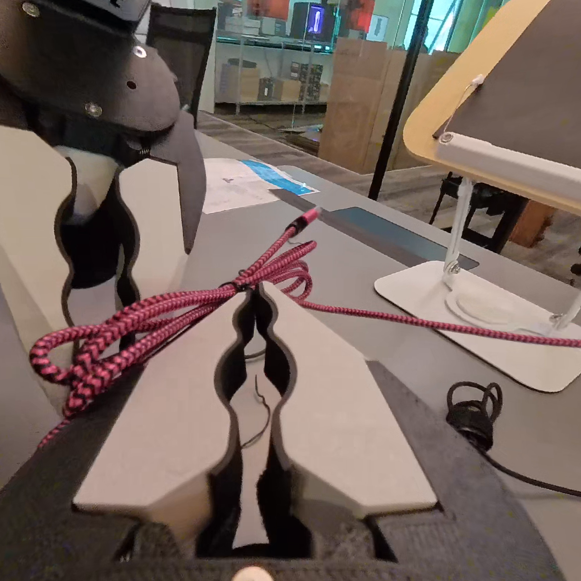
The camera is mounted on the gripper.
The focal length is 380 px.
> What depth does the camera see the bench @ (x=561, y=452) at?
31.8cm
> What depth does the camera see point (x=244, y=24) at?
503.3cm
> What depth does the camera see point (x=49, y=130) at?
14.0cm
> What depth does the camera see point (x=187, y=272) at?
47.2cm
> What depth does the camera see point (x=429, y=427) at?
7.8cm
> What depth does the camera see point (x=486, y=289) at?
53.5cm
